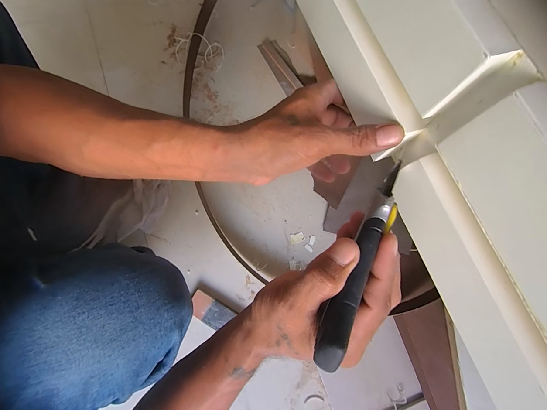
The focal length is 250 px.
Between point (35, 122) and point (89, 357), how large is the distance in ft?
0.657

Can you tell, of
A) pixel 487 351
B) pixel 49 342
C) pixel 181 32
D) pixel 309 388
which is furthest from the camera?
pixel 181 32

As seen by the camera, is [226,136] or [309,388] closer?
[226,136]

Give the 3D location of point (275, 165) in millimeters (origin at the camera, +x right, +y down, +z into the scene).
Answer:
(1, -33, 207)

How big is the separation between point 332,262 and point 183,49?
0.800m

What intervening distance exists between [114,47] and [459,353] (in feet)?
3.883

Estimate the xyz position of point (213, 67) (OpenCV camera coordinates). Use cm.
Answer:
(-17.6, -40.0, 72.0)

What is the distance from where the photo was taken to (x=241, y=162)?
21.3 cm

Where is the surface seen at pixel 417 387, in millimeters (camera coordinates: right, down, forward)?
(314, 400, 540)

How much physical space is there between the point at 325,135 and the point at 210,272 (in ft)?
1.570

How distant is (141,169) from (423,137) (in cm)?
25.3

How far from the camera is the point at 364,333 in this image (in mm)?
176

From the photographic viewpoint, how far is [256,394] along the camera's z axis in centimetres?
54.0

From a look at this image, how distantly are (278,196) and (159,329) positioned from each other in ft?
1.493

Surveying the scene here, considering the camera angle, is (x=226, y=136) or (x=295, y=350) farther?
(x=226, y=136)

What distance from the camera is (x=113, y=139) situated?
0.719 feet

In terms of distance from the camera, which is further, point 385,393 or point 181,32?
point 181,32

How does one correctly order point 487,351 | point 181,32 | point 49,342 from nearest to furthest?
point 49,342, point 487,351, point 181,32

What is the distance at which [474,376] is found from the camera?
0.497 metres

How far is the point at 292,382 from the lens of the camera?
0.545 metres

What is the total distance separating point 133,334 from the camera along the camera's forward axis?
192 mm

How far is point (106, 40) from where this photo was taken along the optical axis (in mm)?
739

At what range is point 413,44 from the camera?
0.170 meters
